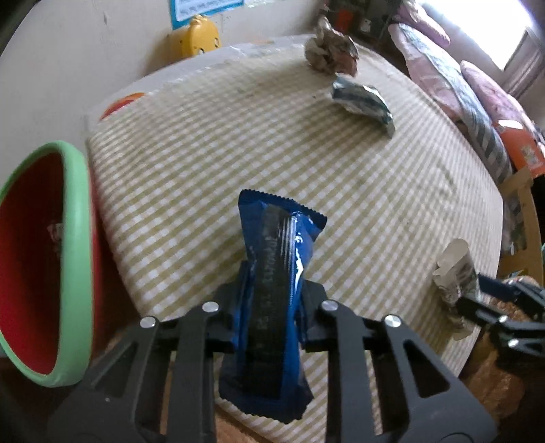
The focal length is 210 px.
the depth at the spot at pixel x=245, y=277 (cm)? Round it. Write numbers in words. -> nine centimetres
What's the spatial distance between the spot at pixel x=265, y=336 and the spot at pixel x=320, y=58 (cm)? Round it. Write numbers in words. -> thirty centimetres
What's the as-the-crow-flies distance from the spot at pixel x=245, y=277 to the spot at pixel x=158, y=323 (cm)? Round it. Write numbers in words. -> four centimetres
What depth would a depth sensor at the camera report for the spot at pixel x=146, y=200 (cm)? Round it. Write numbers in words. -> fourteen centimetres
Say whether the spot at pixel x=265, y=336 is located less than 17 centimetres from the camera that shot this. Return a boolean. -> true
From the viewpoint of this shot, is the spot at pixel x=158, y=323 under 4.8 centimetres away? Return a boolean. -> false
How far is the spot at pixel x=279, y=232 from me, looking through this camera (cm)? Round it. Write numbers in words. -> ten centimetres
